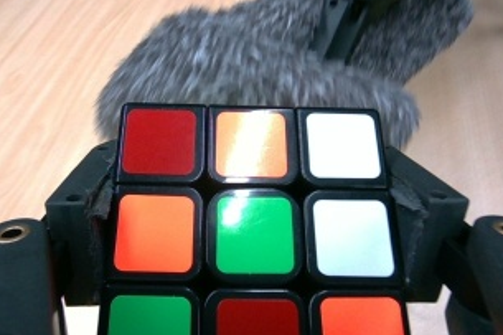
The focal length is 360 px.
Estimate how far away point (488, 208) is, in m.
0.186
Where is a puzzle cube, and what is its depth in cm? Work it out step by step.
Pixel: (254, 238)
Edges: (108, 236), (394, 236)
Span in the image = 394 - 108 = 286 px
True span ~ 5.8 cm
Distance = focal length * true span / span in the image = 360 * 5.8 / 286 = 7.3 cm
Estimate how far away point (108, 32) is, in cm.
35.9
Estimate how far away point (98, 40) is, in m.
0.353
